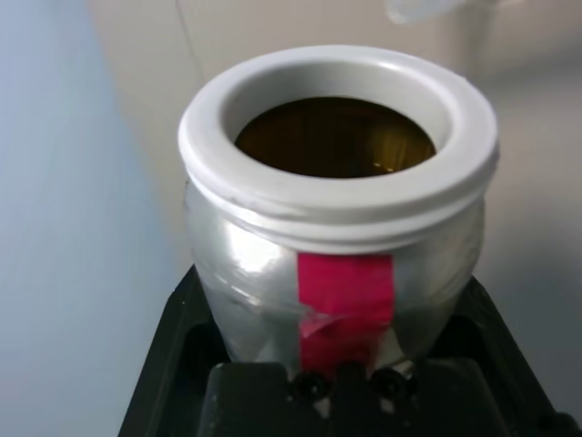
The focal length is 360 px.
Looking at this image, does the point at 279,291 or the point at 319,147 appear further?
the point at 319,147

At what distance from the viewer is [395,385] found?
6.1 cm

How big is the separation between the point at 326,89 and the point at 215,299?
0.168ft

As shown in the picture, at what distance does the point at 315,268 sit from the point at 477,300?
0.153 ft

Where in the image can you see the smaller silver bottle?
(337, 208)

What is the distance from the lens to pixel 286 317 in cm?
6.3

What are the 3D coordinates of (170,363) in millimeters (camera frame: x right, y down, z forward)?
(-25, 29, 72)

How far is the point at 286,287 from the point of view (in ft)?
0.20

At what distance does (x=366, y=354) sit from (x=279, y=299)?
0.02 meters

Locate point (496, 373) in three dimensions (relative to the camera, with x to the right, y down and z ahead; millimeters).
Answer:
(40, 30, 71)

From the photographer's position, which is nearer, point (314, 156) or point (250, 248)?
point (250, 248)

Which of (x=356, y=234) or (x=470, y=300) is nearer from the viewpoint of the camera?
(x=356, y=234)

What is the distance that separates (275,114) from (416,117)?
0.03m

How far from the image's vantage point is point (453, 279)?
66 millimetres

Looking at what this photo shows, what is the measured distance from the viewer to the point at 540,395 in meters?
0.07

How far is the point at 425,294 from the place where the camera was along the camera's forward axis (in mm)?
64

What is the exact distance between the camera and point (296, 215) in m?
0.05

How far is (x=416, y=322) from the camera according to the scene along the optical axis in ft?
0.22
